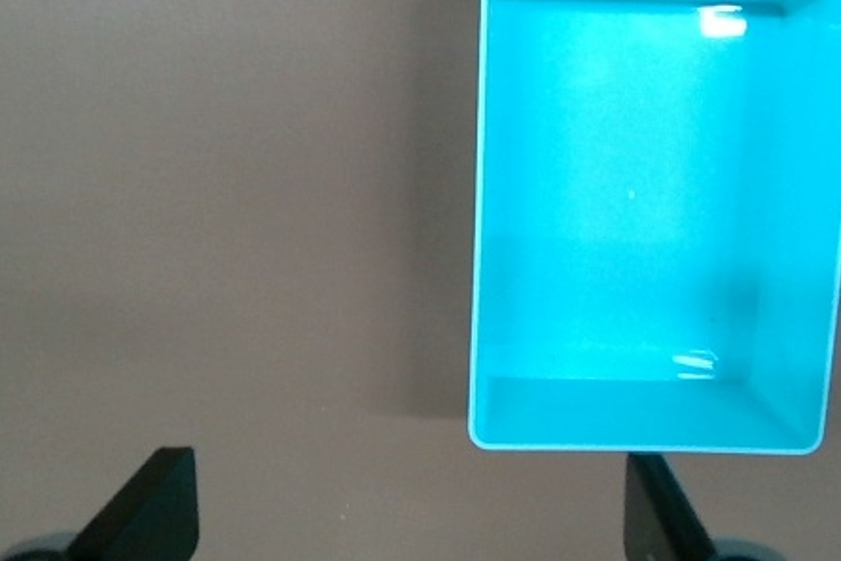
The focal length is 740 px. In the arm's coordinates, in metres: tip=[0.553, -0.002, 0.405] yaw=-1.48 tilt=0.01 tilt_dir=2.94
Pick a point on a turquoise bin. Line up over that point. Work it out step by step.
Turquoise bin: at (671, 103)
Spot straight below the gripper: (448, 215)
Error right in the image ≈ 0.166 m
Error up in the image ≈ 0.083 m
Image right, in the arm's axes = (cos(yaw), sin(yaw)) = (cos(-1.48), sin(-1.48)) = (0.091, -0.996)
Image up, in the arm's axes = (-sin(yaw), cos(yaw)) = (0.996, 0.091)
Move = error right × image right + error up × image up = 0.166 × (0.091, -0.996) + 0.083 × (0.996, 0.091) = (0.098, -0.158) m
Target = tip + move = (0.553, -0.002) + (0.098, -0.158) = (0.651, -0.160) m
Length of the move = √(0.098² + (-0.158)²) = 0.186 m
Lined up already (within 0.02 m)? 0.186 ≥ 0.02, so no
